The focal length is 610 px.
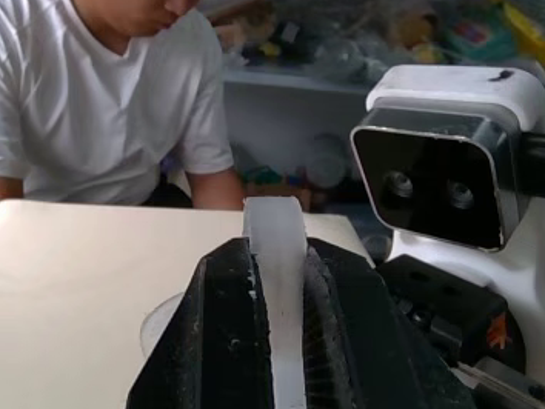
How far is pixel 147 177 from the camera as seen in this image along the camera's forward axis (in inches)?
39.74

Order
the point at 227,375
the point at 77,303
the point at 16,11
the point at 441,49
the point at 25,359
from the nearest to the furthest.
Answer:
the point at 227,375 < the point at 25,359 < the point at 77,303 < the point at 16,11 < the point at 441,49

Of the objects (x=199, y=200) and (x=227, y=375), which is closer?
(x=227, y=375)

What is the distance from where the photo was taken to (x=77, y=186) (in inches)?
36.60

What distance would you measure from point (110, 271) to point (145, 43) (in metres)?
0.480

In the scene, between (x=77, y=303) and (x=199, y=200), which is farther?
(x=199, y=200)

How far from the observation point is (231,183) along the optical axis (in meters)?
1.086

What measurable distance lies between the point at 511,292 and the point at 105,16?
76.1 cm

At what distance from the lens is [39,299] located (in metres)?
0.479

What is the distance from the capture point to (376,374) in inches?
2.59

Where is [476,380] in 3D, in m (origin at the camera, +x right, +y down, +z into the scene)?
(0.051, 0.045, 0.158)

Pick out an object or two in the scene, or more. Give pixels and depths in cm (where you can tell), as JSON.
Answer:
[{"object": "white t-shirt", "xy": [85, 76], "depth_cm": 85.2}, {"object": "pale plastic strip", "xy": [277, 322]}]

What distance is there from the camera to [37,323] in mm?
450

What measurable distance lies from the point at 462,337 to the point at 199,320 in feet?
0.339

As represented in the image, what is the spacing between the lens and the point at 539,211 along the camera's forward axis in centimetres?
17.6

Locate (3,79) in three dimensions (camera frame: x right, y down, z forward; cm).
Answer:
(-35.7, -16.7, 77.9)

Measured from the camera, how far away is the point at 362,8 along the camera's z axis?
1.671 meters

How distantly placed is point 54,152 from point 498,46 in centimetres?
118.4
